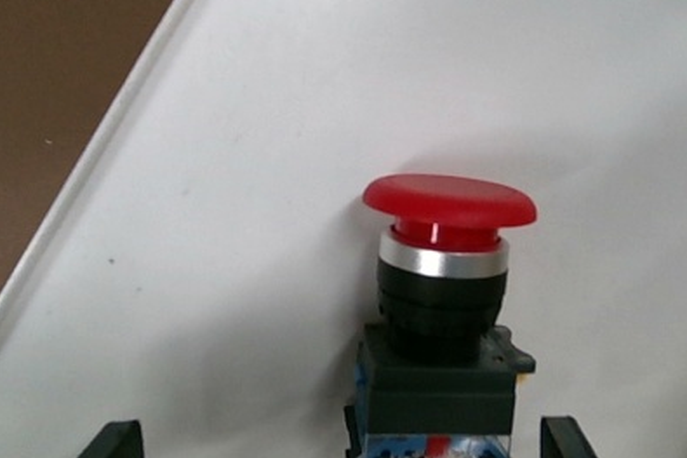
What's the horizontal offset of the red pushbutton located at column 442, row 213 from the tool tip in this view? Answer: right: 2.3 centimetres
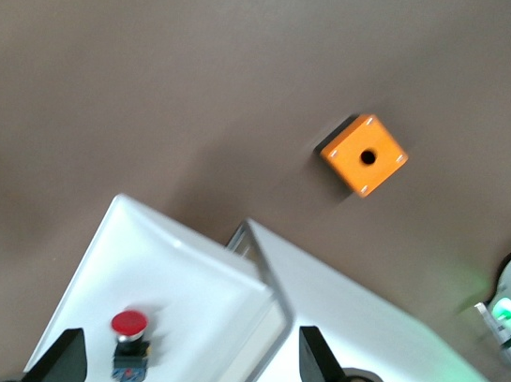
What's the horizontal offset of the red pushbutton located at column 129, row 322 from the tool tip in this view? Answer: left: 7.9 centimetres
